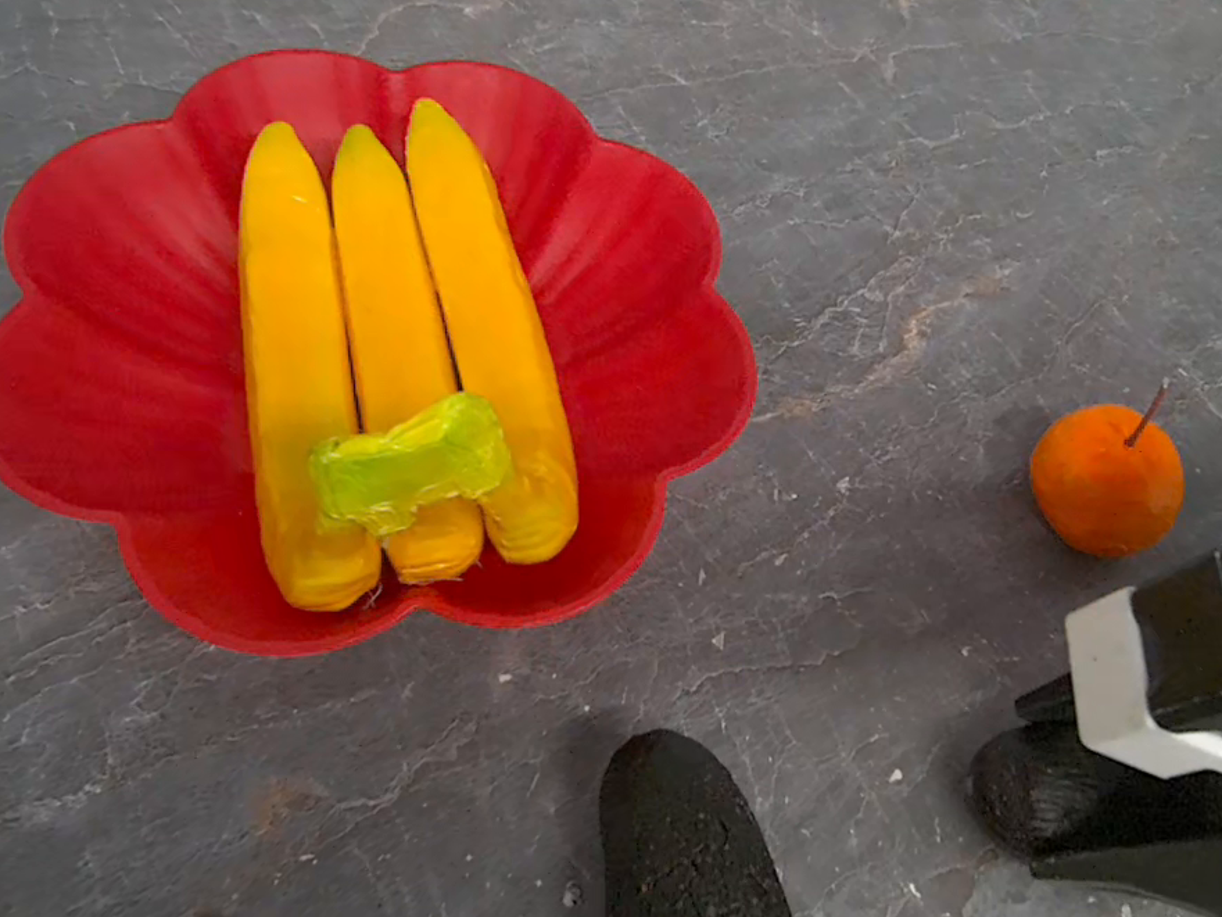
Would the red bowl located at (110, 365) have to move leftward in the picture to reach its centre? No
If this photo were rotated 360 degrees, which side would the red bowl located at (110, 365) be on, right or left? Left
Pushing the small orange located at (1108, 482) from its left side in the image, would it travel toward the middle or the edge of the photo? The edge
